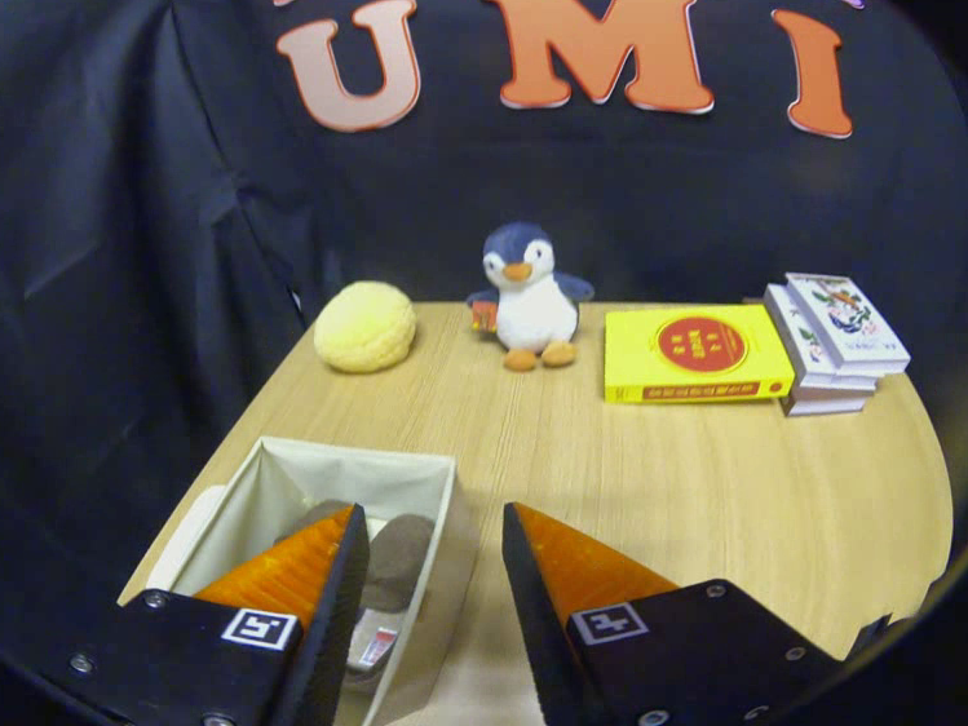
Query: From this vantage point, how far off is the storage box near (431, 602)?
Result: 22.6 centimetres
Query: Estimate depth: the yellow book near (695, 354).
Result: 48.7 centimetres
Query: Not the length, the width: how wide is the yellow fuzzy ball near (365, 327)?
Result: 16.3 centimetres
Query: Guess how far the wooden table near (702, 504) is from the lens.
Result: 36.2 centimetres
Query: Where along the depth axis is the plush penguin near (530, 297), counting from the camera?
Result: 57.5 centimetres
